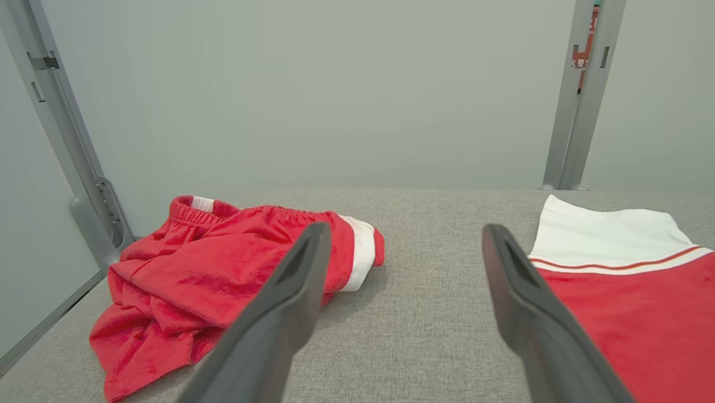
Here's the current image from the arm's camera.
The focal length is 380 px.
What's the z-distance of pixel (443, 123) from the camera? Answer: 0.716 meters
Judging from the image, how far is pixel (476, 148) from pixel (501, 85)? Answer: 0.123 meters
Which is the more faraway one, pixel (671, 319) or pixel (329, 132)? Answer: pixel (329, 132)
